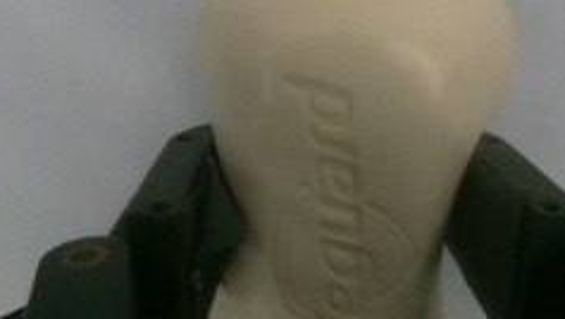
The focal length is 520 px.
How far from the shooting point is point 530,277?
2.84 inches

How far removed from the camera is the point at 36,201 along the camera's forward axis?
0.120 meters

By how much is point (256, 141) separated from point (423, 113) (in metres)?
0.026

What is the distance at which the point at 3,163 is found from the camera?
11.7 cm

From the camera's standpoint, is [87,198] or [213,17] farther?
[87,198]

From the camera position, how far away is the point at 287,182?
8.3cm

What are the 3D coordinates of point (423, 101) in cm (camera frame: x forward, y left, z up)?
(7.7, -2.1, 0.9)

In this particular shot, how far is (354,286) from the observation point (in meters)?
0.086

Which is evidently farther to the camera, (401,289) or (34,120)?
(34,120)

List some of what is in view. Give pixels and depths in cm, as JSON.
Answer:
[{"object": "cream soap bar", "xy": [354, 177], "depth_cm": 8.1}]

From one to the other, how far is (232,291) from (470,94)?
53mm

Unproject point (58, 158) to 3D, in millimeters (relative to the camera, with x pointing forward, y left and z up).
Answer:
(116, 50, 0)

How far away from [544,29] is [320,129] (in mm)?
55

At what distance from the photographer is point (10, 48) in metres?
0.107

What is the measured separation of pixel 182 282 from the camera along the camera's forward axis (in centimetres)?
7.3

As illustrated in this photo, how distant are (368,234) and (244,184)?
0.86 inches

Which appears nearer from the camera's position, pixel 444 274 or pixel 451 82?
pixel 451 82

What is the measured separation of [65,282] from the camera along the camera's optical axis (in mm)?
62
